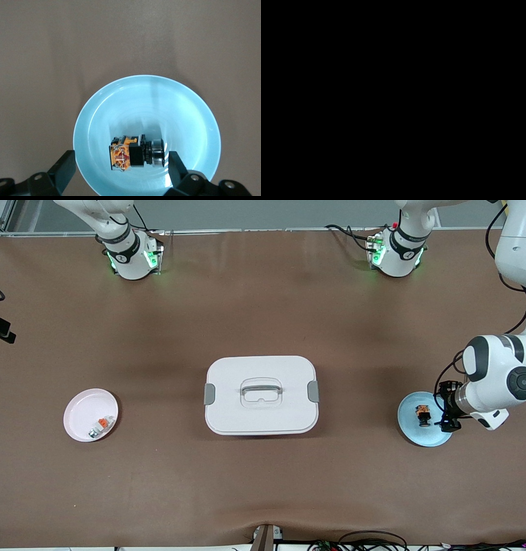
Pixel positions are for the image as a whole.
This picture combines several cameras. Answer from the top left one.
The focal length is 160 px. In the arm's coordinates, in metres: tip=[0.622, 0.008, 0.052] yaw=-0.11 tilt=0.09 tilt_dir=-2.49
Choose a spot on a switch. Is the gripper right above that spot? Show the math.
Switch: at (136, 152)
Where the gripper would land: (124, 147)
Gap right in the picture ≈ 0.015 m
Gap up in the picture ≈ -0.004 m
Picture right, in the arm's axes = (cos(yaw), sin(yaw)) = (cos(-0.11), sin(-0.11)) = (0.994, -0.110)
Picture up, in the arm's axes = (-sin(yaw), cos(yaw)) = (0.110, 0.994)
Move = gap right · picture right + gap up · picture up = 0.015 · (0.994, -0.110) + (-0.004) · (0.110, 0.994) = (0.014, -0.006) m
Goal = tip + move = (0.622, 0.008) + (0.014, -0.006) = (0.636, 0.002) m
Length of the move = √(0.014² + (-0.006)²) = 0.015 m
Lined up (within 0.02 m)? 0.015 < 0.02, so yes
